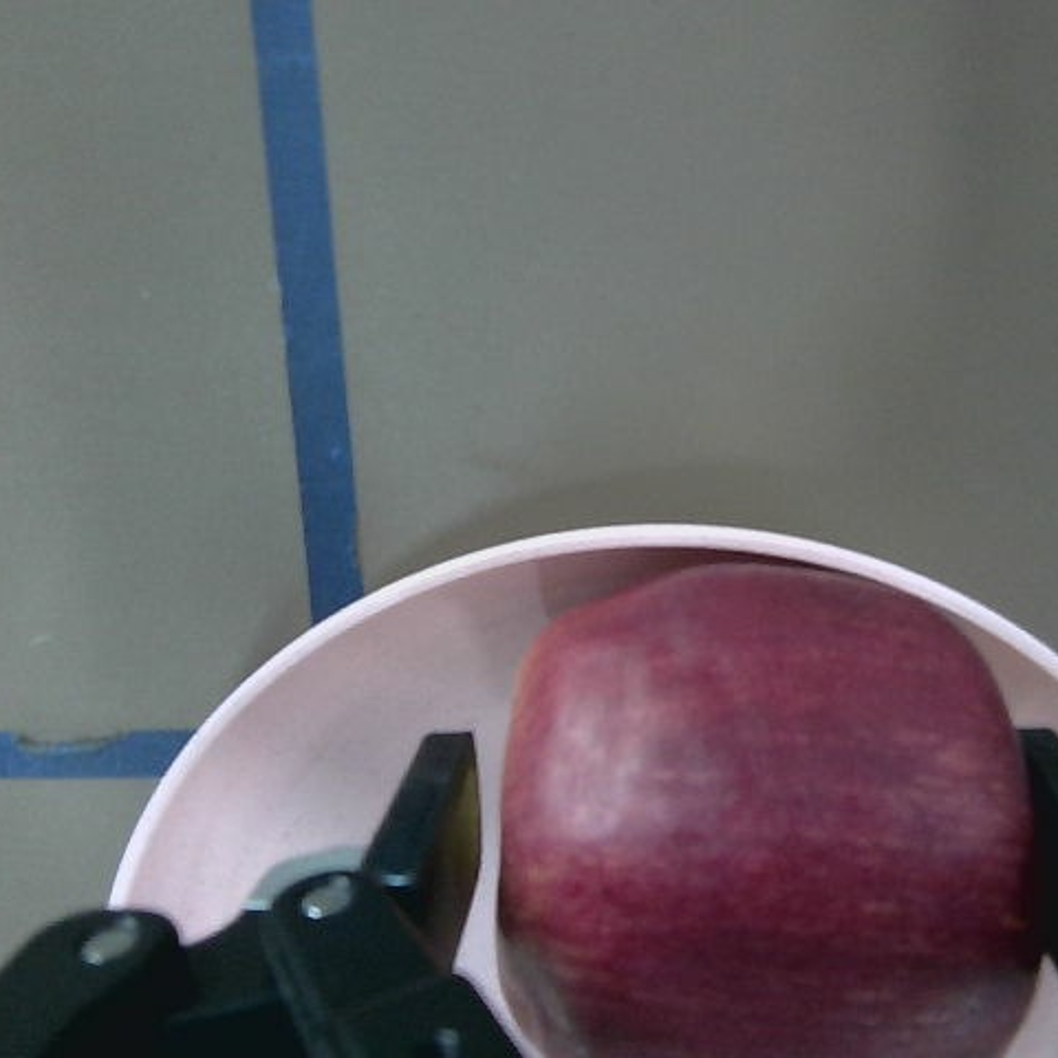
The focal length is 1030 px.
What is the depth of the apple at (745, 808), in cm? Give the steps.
Actual size ~ 6.3 cm
Endpoints: (503, 808), (1028, 808)
Apparent size = 1028 - 503 = 525 px
Distance = focal length * actual size / apparent size = 1030 * 6.3 / 525 = 12.4 cm
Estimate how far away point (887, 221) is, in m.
0.17
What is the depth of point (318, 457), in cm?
18.2
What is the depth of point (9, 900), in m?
0.20
